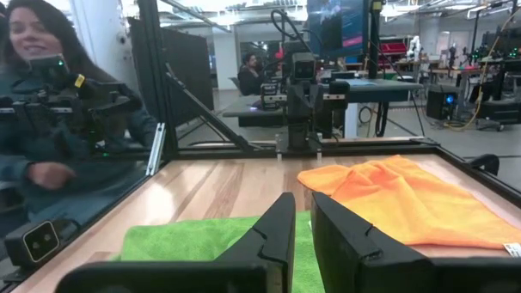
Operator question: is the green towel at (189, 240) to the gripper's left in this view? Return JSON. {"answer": true}
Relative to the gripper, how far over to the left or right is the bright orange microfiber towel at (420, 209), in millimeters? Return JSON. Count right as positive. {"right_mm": 233}
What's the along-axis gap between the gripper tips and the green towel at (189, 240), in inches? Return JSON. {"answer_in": 9.1}
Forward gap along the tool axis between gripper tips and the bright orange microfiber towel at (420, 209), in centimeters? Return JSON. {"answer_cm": 30.7}
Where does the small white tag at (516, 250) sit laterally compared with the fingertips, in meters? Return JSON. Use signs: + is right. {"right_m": 0.307}
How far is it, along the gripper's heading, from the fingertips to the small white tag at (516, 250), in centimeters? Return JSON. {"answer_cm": 20.1}
